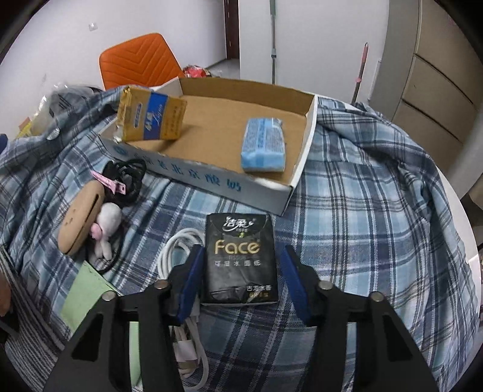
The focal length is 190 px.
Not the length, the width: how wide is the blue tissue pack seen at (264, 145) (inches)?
1.7 inches
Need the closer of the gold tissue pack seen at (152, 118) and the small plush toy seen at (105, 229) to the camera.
The small plush toy
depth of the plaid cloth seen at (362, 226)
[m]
0.146 meters
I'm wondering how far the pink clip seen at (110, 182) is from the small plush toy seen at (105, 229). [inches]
2.1 inches
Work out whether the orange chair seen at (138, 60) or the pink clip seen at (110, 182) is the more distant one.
The orange chair
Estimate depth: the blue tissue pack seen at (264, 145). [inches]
6.7 inches
